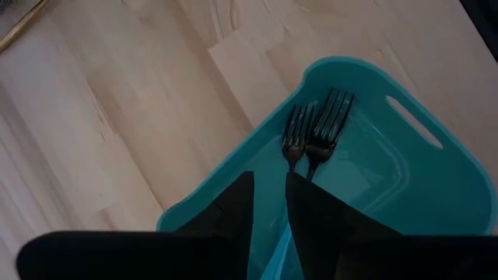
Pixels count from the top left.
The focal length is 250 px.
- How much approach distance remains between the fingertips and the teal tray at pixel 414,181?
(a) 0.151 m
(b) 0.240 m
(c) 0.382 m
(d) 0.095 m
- (d)
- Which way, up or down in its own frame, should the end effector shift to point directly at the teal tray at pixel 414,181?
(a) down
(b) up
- (a)
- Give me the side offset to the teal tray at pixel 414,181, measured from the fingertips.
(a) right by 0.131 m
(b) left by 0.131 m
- (a)
